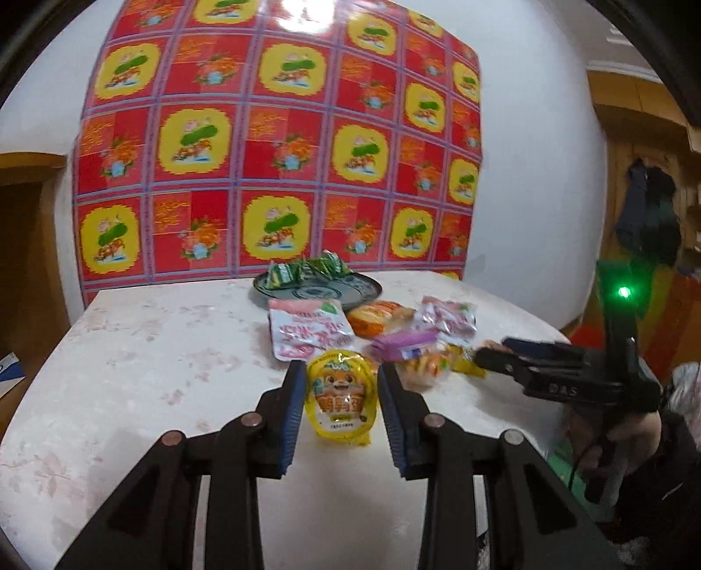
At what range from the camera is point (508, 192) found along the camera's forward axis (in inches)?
26.06

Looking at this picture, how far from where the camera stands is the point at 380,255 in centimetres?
54.2

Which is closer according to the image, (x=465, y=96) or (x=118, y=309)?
(x=118, y=309)

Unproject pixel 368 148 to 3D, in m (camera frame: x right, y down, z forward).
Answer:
(0.054, -0.279, 0.443)

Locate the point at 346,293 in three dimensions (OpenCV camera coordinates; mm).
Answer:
(10, -7, 377)

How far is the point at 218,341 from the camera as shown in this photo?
233mm

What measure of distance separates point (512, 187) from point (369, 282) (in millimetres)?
659

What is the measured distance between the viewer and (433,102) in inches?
17.77

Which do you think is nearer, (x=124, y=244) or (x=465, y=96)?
(x=124, y=244)

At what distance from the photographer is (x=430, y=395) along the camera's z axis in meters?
0.189

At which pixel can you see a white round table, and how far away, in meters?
(154, 373), 0.172 meters

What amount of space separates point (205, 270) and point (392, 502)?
41.5 cm

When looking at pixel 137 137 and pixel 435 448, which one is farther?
pixel 137 137

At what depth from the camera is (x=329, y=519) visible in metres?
0.095

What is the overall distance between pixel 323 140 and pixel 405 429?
1.496ft

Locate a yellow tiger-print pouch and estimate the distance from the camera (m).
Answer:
[343,401], 0.115 m

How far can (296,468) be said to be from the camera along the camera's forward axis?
123 mm

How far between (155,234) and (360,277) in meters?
0.338

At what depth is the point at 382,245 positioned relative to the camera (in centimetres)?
53.6
